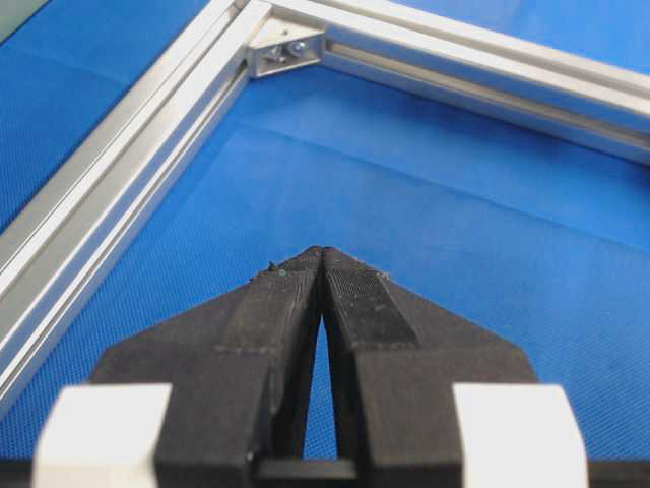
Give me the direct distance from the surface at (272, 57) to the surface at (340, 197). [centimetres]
approx 8.9 cm
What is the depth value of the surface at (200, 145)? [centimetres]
Roughly 29.7 cm.
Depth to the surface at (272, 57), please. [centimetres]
It's roughly 32.4 cm from the lens.
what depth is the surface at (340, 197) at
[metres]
Looks like 0.283 m.
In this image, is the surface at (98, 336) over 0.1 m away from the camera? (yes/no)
Yes.
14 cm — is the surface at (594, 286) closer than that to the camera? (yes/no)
No.
